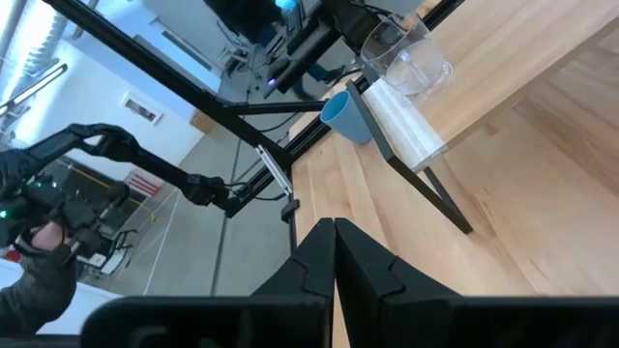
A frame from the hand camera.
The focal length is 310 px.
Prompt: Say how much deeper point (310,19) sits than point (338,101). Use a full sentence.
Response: In this image, point (310,19) is behind point (338,101) by roughly 18.9 inches.

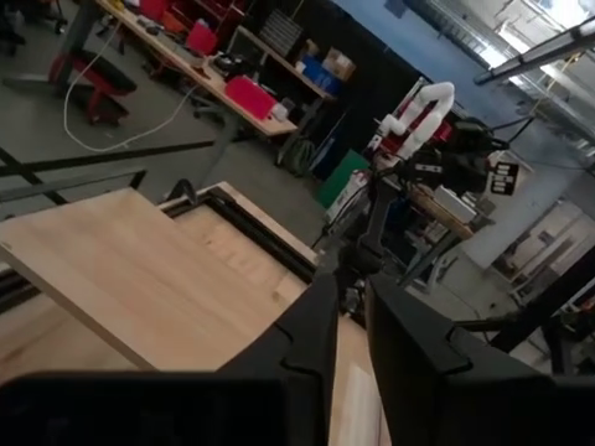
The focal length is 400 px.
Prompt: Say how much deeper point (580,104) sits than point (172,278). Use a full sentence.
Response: In this image, point (580,104) is behind point (172,278) by roughly 146.4 inches.

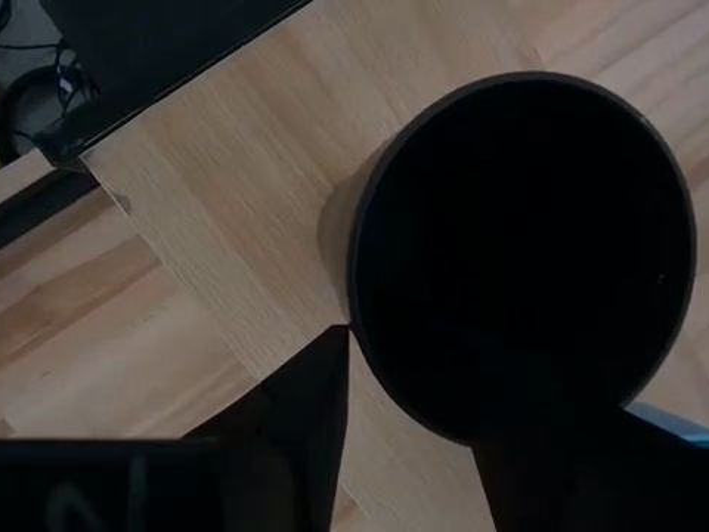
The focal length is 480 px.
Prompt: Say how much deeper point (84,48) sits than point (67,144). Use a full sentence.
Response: In this image, point (84,48) is behind point (67,144) by roughly 18.6 inches.

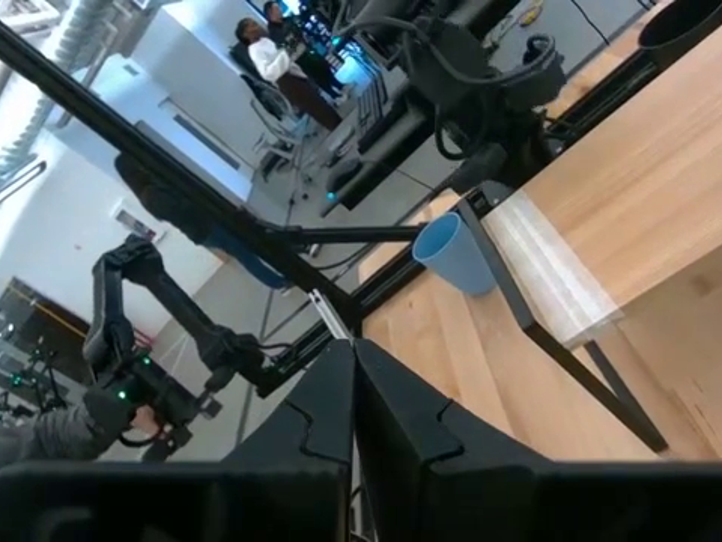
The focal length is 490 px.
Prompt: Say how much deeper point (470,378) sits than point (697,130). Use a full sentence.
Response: In this image, point (470,378) is behind point (697,130) by roughly 8.8 inches.

